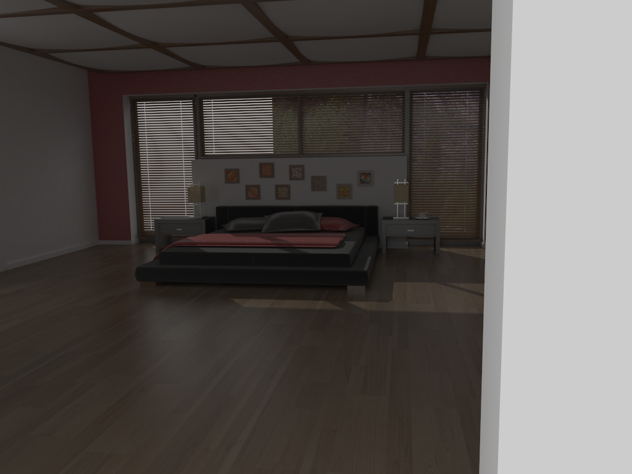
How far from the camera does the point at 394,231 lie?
674 cm

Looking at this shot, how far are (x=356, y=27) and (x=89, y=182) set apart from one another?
466 centimetres

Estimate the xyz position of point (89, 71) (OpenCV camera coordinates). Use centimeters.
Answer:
(-315, -231, 762)

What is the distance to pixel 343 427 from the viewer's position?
7.79ft

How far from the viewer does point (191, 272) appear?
16.6ft

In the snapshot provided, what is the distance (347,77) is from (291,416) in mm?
5459

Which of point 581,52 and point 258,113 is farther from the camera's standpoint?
point 258,113

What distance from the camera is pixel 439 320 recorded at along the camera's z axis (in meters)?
3.93

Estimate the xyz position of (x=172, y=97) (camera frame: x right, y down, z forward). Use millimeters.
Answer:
(-2020, -1959, 7705)

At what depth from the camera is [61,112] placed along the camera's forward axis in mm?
7049

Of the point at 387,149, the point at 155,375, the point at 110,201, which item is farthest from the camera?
the point at 110,201

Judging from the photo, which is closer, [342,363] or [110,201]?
[342,363]

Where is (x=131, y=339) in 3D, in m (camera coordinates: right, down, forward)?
(-1.21, 0.68, 3.60)

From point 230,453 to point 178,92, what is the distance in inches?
244

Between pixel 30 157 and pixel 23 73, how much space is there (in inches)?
37.6

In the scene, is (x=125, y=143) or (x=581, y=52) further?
(x=125, y=143)

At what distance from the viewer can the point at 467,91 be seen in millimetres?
7044

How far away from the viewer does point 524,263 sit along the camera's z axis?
860 mm

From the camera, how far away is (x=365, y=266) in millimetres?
4989

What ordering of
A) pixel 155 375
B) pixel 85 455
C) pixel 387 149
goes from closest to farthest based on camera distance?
pixel 85 455 < pixel 155 375 < pixel 387 149

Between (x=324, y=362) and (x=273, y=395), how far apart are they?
1.68ft

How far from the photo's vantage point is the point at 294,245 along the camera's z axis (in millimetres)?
5358

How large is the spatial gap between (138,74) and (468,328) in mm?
5878
